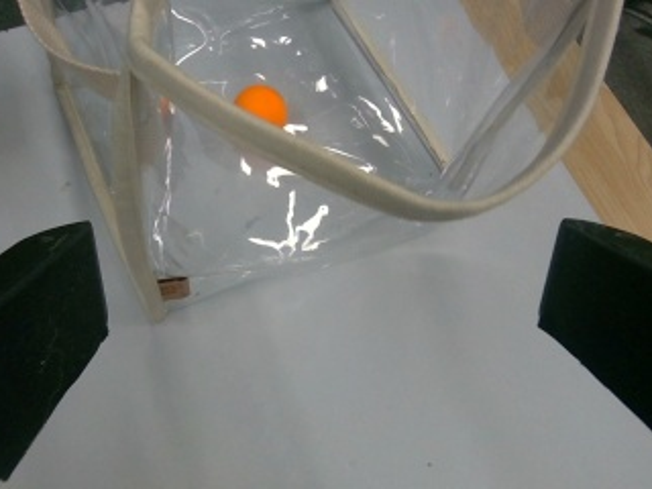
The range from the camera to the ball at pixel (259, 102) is 31.4 centimeters.
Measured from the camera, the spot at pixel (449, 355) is 30.7 centimeters away.
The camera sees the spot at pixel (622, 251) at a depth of 7.8 centimeters.
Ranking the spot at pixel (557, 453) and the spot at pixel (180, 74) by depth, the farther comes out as the spot at pixel (557, 453).
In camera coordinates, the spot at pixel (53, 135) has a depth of 31.6 centimeters.
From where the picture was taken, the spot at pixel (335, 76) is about 36.1 centimeters away.
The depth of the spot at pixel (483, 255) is 33.1 centimeters.
